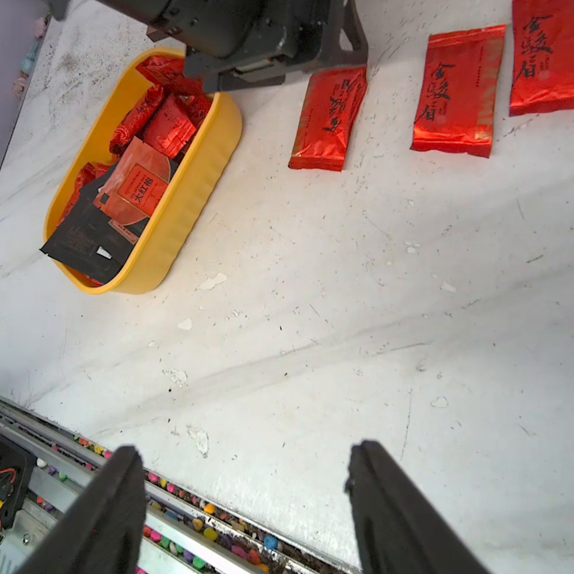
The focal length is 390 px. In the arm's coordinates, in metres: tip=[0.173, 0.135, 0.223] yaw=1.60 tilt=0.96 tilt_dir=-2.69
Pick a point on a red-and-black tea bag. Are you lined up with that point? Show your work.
Red-and-black tea bag: at (336, 87)
Where the gripper would land if lowered vertically: (400, 429)
Gap right in the picture ≈ -0.014 m
Gap up in the picture ≈ 0.266 m
Picture right, in the arm's axes = (cos(yaw), sin(yaw)) = (cos(1.60), sin(1.60)) = (-0.029, 1.000)
Picture up, in the arm's axes = (-sin(yaw), cos(yaw)) = (-1.000, -0.029)
Move = gap right · picture right + gap up · picture up = -0.014 · (-0.029, 1.000) + 0.266 · (-1.000, -0.029) = (-0.266, -0.022) m
New position = tip + move = (0.173, 0.135) + (-0.266, -0.022) = (-0.093, 0.113) m
Length of the move = √((-0.266)² + (-0.022)²) = 0.267 m
Lined up (within 0.02 m)? 0.267 ≥ 0.02, so no
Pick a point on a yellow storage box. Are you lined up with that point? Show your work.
Yellow storage box: at (217, 137)
Where the gripper would land if lowered vertically: (400, 429)
Gap right in the picture ≈ -0.124 m
Gap up in the picture ≈ 0.236 m
Picture right, in the arm's axes = (cos(yaw), sin(yaw)) = (cos(1.60), sin(1.60)) = (-0.029, 1.000)
Picture up, in the arm's axes = (-sin(yaw), cos(yaw)) = (-1.000, -0.029)
Move = gap right · picture right + gap up · picture up = -0.124 · (-0.029, 1.000) + 0.236 · (-1.000, -0.029) = (-0.232, -0.131) m
New position = tip + move = (0.173, 0.135) + (-0.232, -0.131) = (-0.059, 0.004) m
Length of the move = √((-0.232)² + (-0.131)²) = 0.266 m
Lined up (within 0.02 m)? 0.266 ≥ 0.02, so no
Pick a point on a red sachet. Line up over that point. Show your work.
Red sachet: at (558, 10)
Where the gripper would land if lowered vertically: (400, 429)
Gap right in the picture ≈ 0.148 m
Gap up in the picture ≈ 0.261 m
Picture right, in the arm's axes = (cos(yaw), sin(yaw)) = (cos(1.60), sin(1.60)) = (-0.029, 1.000)
Picture up, in the arm's axes = (-sin(yaw), cos(yaw)) = (-1.000, -0.029)
Move = gap right · picture right + gap up · picture up = 0.148 · (-0.029, 1.000) + 0.261 · (-1.000, -0.029) = (-0.265, 0.140) m
New position = tip + move = (0.173, 0.135) + (-0.265, 0.140) = (-0.092, 0.275) m
Length of the move = √((-0.265)² + 0.140²) = 0.300 m
Lined up before moving (within 0.02 m)? 0.300 ≥ 0.02, so no
